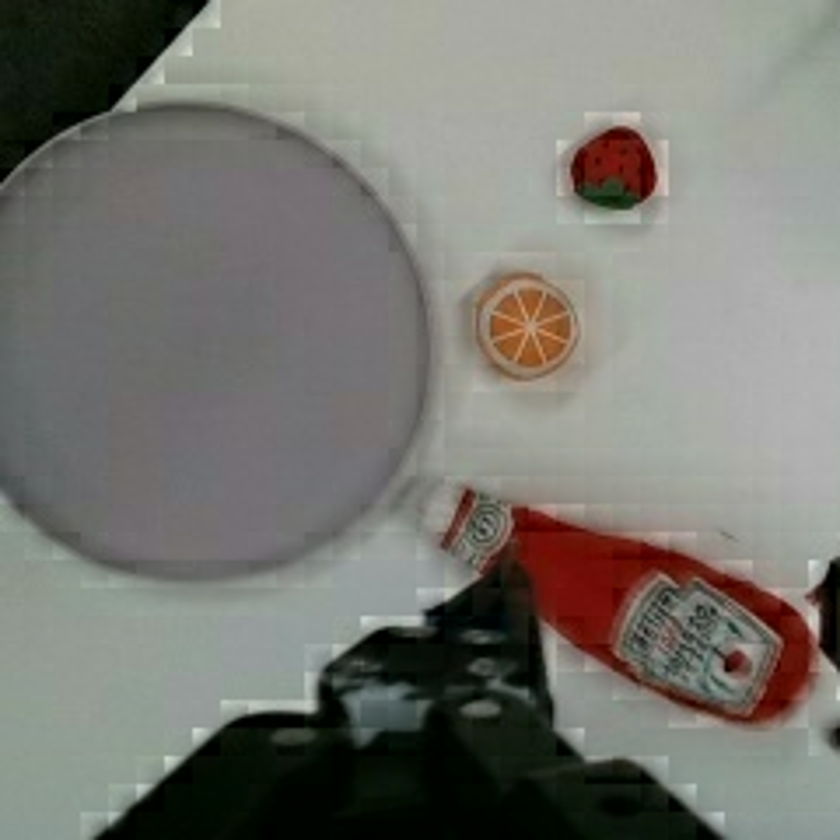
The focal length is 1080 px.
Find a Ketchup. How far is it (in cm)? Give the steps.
Pixel: (691, 631)
Opposite edges: (425, 519), (808, 683)
Apparent size = √((808 - 425)² + (683 - 519)²) = 417 px
True size ≈ 20.8 cm
Depth = focal length × true size / apparent size = 1080 × 20.8 / 417 = 53.9 cm
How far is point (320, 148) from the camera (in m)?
0.569
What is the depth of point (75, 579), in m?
0.565
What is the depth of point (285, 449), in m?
0.568
